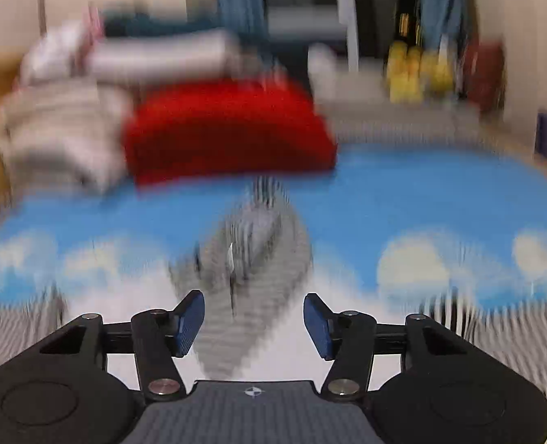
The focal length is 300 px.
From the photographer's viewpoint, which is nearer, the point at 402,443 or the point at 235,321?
the point at 402,443

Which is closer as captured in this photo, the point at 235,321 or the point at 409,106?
the point at 235,321

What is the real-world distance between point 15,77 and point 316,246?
1.184 meters

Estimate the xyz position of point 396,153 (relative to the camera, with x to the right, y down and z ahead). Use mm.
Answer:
(411, -230, 943)

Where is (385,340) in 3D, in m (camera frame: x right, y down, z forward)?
(0.035, 0.036, 0.085)

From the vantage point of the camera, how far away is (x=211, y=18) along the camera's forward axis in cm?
76.0

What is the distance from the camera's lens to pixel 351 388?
0.057m

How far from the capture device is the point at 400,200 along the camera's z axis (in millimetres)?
650

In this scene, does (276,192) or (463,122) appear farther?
(463,122)

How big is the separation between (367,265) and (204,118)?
0.490m

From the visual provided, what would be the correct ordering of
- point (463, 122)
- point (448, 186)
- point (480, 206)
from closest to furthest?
1. point (480, 206)
2. point (448, 186)
3. point (463, 122)

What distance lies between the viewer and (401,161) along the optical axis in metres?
0.865

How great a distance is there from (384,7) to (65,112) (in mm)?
1938

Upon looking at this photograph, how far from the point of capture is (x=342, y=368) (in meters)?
0.065

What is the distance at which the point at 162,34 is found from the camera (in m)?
0.760

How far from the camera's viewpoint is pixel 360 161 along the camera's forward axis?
0.884 metres

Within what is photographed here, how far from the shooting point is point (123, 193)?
79.6 cm

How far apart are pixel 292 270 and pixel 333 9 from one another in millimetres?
1896

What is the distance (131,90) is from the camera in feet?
2.466

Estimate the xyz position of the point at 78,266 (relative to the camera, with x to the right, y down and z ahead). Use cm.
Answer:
(-37.1, 8.4, 49.4)

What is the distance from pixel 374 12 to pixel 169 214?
1.882 metres

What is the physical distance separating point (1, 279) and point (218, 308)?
51.1 cm

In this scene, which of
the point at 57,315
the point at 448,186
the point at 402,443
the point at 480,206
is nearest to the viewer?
the point at 402,443
